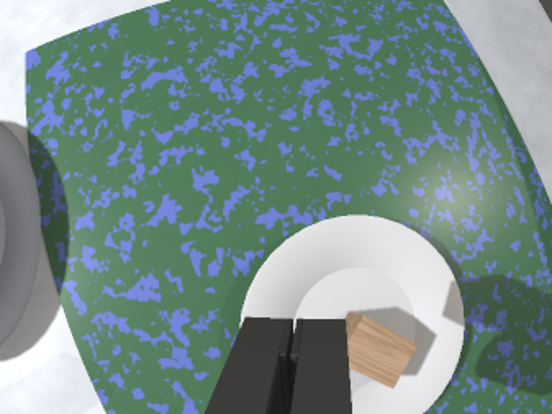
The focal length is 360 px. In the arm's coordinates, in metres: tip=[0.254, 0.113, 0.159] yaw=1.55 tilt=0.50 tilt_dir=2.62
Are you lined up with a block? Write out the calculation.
Block: pixel (377, 349)
Spot straight below the gripper: (267, 315)
Error right in the image ≈ 0.058 m
Error up in the image ≈ -0.020 m
Image right, in the arm's axes = (cos(yaw), sin(yaw)) = (cos(1.55), sin(1.55)) = (0.021, 1.000)
Image up, in the arm's axes = (-sin(yaw), cos(yaw)) = (-1.000, 0.021)
Move = error right × image right + error up × image up = 0.058 × (0.021, 1.000) + (-0.020) × (-1.000, 0.021) = (0.021, 0.058) m
Target = tip + move = (0.254, 0.113) + (0.021, 0.058) = (0.275, 0.171) m
Distance to move = √(0.021² + 0.058²) = 0.062 m
Lined up (within 0.02 m)? 0.062 ≥ 0.02, so no
